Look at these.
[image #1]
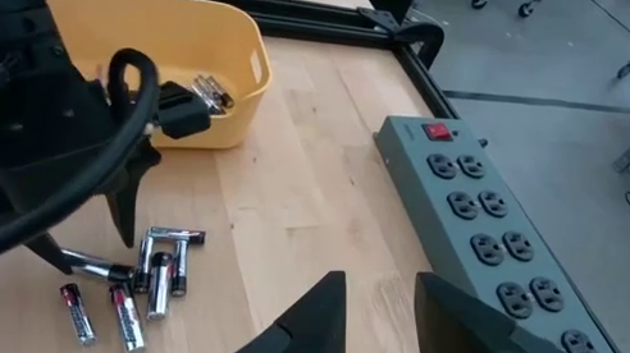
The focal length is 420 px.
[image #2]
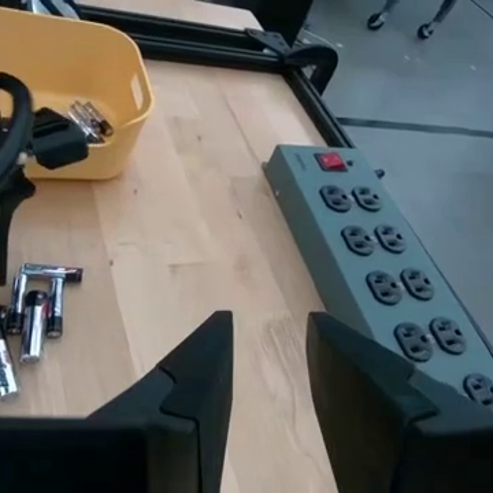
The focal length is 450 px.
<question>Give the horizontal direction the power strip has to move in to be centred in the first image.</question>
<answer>left</answer>
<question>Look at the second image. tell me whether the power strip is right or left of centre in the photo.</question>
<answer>right</answer>
